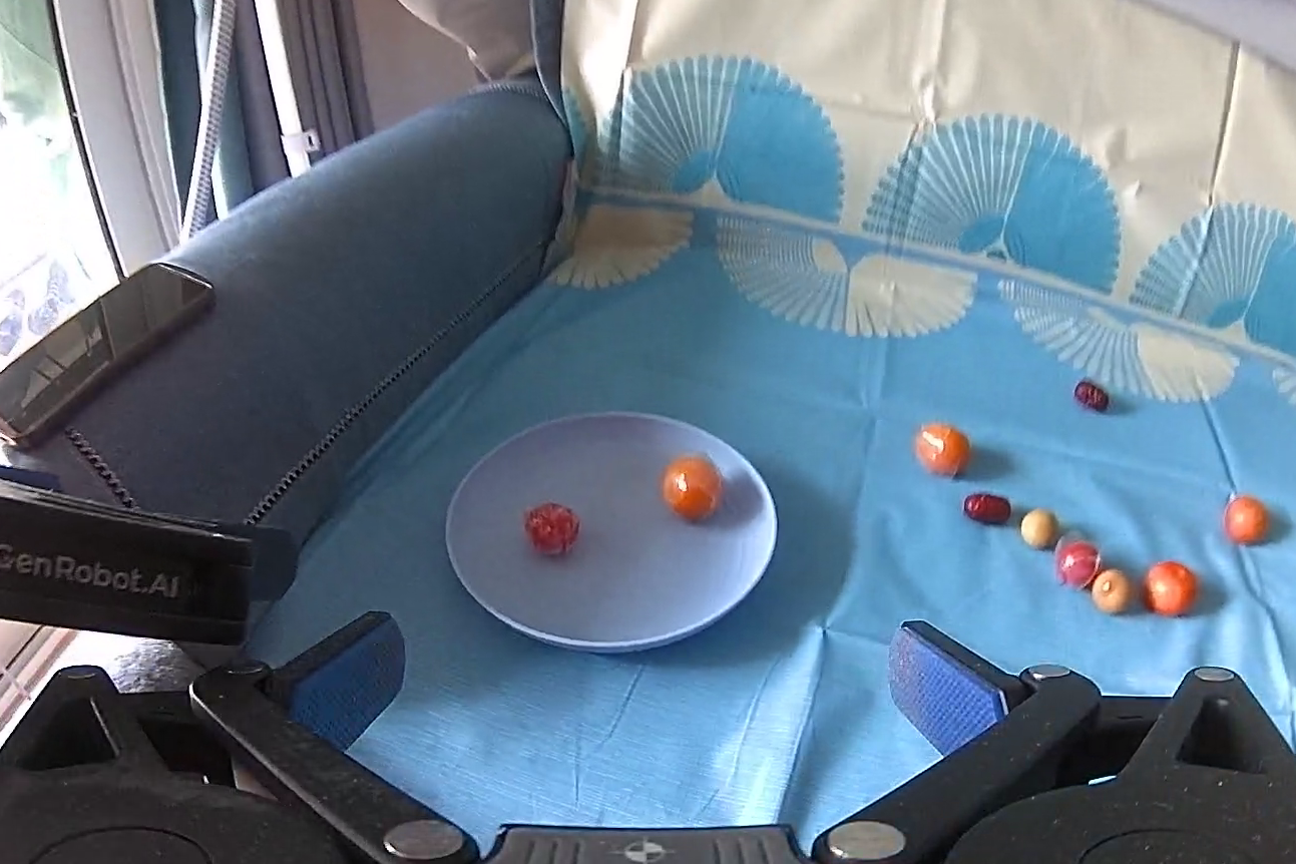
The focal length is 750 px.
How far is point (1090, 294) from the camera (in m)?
0.67
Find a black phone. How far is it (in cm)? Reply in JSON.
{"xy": [155, 302], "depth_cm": 38.1}
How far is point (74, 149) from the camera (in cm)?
84.8
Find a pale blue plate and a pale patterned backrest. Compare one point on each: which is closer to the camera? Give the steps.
Pale blue plate: at (645, 578), depth ≈ 43.2 cm
Pale patterned backrest: at (774, 58), depth ≈ 67.1 cm
Compare the depths: 43.2 < 67.1
Closer: pale blue plate
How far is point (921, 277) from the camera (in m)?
0.70
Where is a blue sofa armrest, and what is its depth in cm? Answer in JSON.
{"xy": [356, 275], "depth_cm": 50.3}
